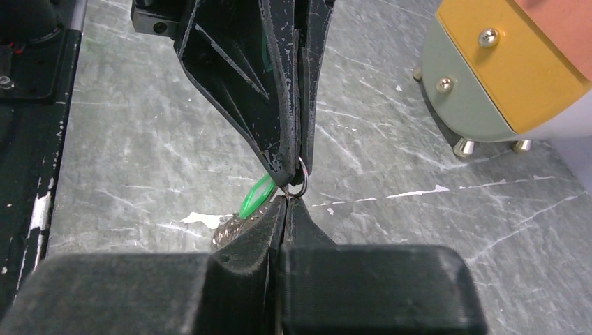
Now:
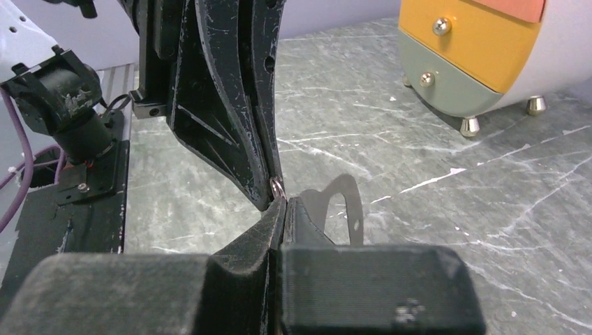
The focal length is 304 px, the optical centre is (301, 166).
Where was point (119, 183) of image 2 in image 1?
[60, 90]
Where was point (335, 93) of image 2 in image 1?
[343, 59]
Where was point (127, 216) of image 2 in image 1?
[67, 138]
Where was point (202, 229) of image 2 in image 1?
[165, 183]
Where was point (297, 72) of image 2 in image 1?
hidden
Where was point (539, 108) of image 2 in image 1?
[524, 148]
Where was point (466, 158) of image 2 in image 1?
[451, 177]
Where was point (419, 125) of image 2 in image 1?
[417, 127]
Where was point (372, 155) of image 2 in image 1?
[367, 147]
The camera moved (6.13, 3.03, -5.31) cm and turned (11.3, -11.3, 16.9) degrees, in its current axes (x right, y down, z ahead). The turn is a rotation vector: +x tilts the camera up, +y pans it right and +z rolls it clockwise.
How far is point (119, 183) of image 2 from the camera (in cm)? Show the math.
Match in image 1: (60, 90)
Lens distortion: small
Corrected for the turn = (60, 90) rotated by (-11.3, 11.3, -16.9) degrees = (145, 211)
Shift in y = 211 - 183 = 28 px
Pixels from centre = 211 - 166 = 45 px
Depth = (focal length * move down - pixels from centre * move ahead) / shift = (304 * 3.03 - 45 * (-5.31)) / 28 = (921.12 - (-238.95)) / 28 = 1160.07 / 28 = 41.4 cm
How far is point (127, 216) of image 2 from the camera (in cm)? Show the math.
Match in image 1: (67, 138)
Lens distortion: small
Corrected for the turn = (67, 138) rotated by (-11.3, 11.3, -16.9) degrees = (157, 252)
Shift in y = 252 - 216 = 36 px
Pixels from centre = 252 - 166 = 86 px
Depth = (focal length * move down - pixels from centre * move ahead) / shift = (304 * 3.03 - 86 * (-5.31)) / 36 = (921.12 - (-456.66)) / 36 = 1377.78 / 36 = 38.3 cm
